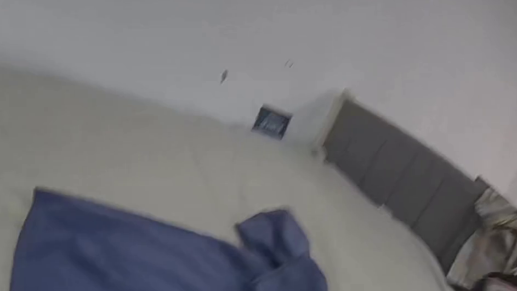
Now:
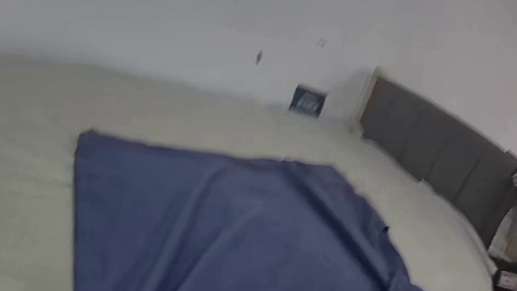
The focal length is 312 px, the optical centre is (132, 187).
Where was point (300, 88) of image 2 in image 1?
[264, 108]
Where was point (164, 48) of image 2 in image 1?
[129, 62]
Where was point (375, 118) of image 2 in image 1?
[339, 142]
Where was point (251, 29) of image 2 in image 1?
[218, 48]
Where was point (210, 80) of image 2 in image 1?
[173, 97]
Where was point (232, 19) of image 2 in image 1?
[198, 37]
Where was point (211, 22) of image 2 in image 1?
[177, 39]
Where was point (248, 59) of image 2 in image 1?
[212, 78]
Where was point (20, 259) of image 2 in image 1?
out of view
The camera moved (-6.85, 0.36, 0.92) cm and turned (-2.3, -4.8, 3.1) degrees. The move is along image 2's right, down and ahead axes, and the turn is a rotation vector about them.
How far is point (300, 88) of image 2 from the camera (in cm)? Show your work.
Match in image 1: (264, 108)
Lens distortion: too large to triangulate
Depth: about 119.9 cm
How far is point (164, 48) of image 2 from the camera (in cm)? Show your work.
Match in image 1: (129, 62)
Lens distortion: too large to triangulate
Depth: about 109.5 cm
